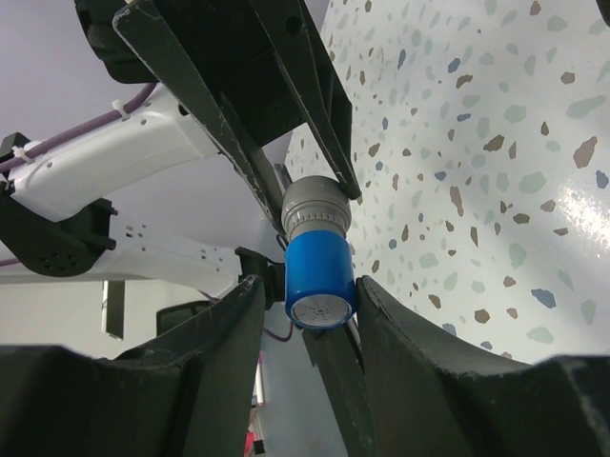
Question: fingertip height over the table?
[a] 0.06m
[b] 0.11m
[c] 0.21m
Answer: [c] 0.21m

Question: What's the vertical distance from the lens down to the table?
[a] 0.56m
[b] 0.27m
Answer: [b] 0.27m

